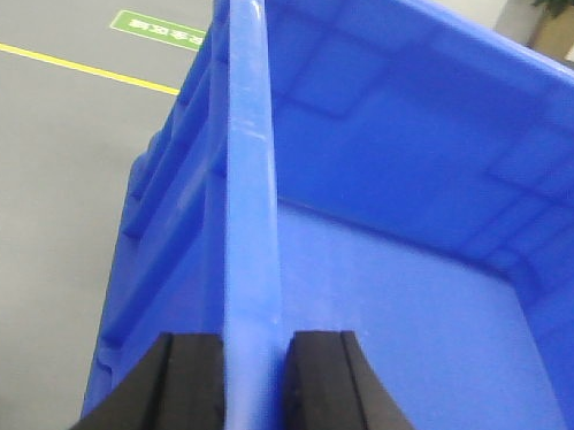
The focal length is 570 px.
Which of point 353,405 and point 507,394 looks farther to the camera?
point 507,394

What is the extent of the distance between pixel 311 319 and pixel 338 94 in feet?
0.451

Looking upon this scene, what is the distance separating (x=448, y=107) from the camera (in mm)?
357

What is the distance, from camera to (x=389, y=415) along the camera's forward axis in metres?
0.088

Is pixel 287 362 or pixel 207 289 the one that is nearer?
pixel 287 362

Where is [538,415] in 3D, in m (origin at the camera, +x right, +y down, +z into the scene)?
(0.167, 0.134, 0.397)

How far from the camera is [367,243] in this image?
412mm

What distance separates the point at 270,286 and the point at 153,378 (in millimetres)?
52

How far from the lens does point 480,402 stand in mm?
381

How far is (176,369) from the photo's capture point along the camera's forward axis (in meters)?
0.094

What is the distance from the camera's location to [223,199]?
0.554 feet

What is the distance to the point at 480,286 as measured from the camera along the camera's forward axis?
0.439 m

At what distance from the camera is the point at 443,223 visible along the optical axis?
1.429 ft

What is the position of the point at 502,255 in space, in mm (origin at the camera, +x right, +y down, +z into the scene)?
(166, 31, 455)

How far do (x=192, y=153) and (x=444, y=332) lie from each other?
8.94 inches

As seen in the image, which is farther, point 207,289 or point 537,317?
point 537,317

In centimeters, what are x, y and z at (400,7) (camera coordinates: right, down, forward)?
(6.3, -11.5, 31.7)

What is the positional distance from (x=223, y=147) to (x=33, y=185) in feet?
4.906

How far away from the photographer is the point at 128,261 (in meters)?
0.322

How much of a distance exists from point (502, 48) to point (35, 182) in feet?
4.722

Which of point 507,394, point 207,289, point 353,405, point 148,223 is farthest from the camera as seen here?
point 507,394

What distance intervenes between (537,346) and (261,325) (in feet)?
1.231

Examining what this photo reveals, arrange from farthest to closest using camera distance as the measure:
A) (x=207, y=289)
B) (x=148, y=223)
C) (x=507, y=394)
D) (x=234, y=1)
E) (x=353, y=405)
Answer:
(x=507, y=394) → (x=148, y=223) → (x=234, y=1) → (x=207, y=289) → (x=353, y=405)
